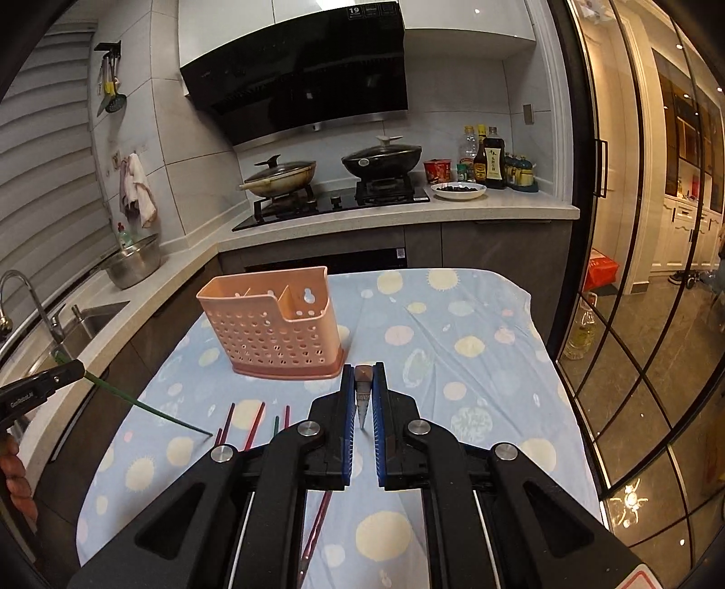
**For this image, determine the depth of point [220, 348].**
Around 47.6 centimetres.

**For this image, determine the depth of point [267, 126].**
Around 110.5 centimetres.

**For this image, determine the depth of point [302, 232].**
Around 88.7 centimetres.

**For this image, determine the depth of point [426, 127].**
Around 114.8 centimetres.

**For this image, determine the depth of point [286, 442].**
Around 6.6 centimetres.

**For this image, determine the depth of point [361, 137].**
Around 120.4 centimetres.

